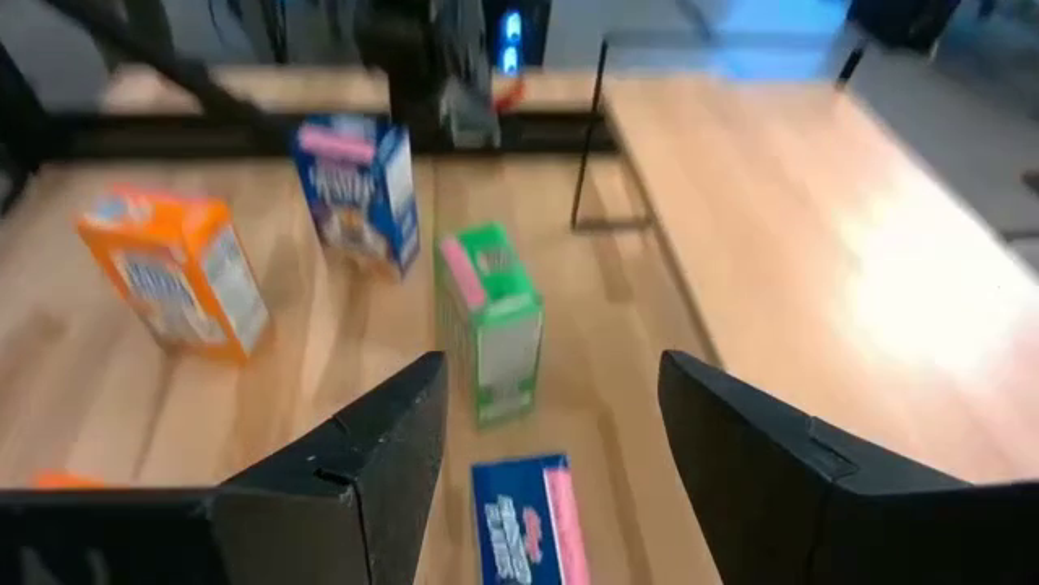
Ranking the orange box seen at (159, 236) and the blue cereal box seen at (528, 527) by depth, the farther comes out as the orange box.
In the real world, the longest dimension of the orange box seen at (159, 236) is about 131 mm.
